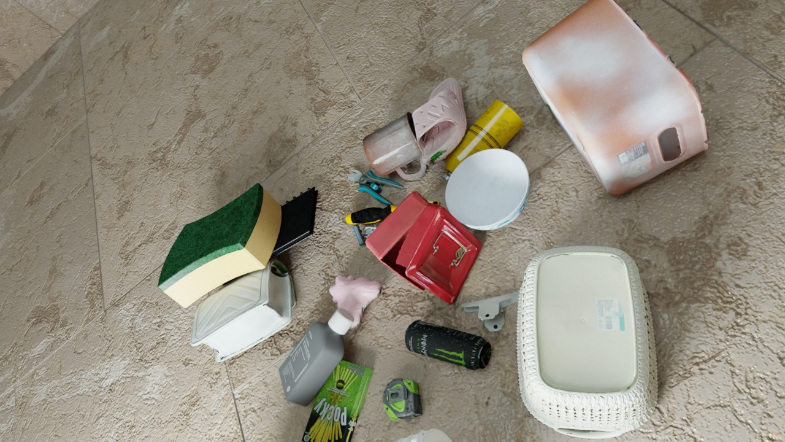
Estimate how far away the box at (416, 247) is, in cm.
93.2
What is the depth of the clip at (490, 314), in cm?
89.7
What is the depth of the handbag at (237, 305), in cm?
112.4
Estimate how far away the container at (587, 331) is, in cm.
75.1
